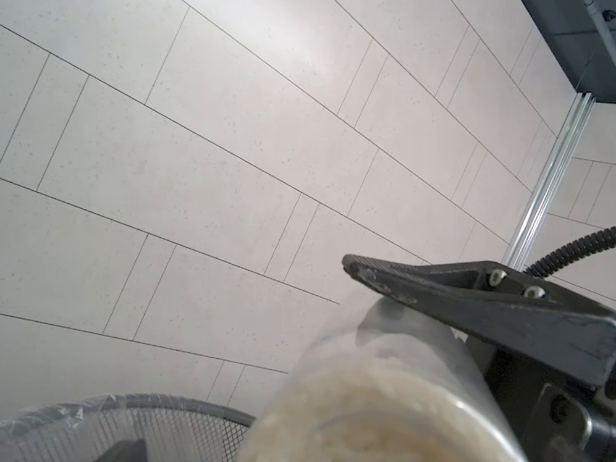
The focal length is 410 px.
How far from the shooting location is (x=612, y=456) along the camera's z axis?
4.60 inches

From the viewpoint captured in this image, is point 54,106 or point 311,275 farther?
point 311,275

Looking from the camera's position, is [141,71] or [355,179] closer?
[141,71]

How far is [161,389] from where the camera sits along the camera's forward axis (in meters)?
0.599

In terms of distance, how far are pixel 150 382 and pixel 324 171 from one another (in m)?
0.367

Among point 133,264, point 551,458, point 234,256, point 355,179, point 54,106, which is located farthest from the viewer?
point 355,179

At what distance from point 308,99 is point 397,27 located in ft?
0.632

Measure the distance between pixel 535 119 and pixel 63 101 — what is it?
0.857m

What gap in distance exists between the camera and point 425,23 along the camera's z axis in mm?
658

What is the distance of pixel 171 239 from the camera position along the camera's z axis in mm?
553

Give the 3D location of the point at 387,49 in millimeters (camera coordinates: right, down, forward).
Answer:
(127, -269, 636)

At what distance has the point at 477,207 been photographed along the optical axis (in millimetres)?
830

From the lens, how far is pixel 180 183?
540 mm

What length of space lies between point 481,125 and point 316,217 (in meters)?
0.393

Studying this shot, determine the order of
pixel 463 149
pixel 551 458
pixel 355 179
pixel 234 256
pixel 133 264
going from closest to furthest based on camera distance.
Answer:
pixel 551 458
pixel 133 264
pixel 234 256
pixel 355 179
pixel 463 149

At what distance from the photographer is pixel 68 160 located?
481mm

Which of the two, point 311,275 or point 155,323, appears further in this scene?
point 311,275

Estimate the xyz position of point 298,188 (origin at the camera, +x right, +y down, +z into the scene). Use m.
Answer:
(-0.012, -0.060, 0.621)

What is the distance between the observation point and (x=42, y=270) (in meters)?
0.496

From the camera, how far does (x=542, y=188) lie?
91.1 cm

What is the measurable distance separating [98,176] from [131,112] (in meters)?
0.080

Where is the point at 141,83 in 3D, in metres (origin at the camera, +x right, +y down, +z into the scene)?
(-0.190, -0.161, 0.493)

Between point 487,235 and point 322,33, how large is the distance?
54.1cm
